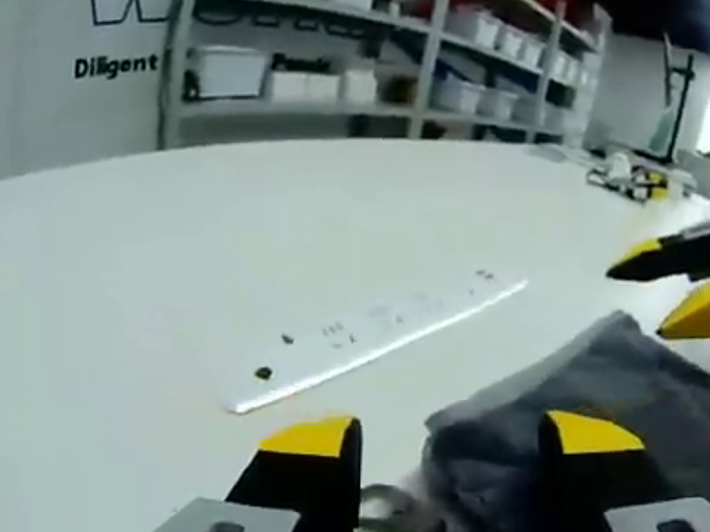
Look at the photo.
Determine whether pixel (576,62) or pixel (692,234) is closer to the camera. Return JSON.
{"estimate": "pixel (692,234)"}
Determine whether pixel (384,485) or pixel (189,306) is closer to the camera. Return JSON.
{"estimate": "pixel (384,485)"}
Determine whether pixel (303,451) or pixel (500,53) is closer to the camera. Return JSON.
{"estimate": "pixel (303,451)"}
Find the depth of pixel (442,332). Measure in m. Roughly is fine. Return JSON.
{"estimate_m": 0.26}
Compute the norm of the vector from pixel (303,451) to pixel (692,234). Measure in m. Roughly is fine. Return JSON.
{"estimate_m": 0.29}
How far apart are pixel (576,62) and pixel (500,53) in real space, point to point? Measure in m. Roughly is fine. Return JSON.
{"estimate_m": 1.41}
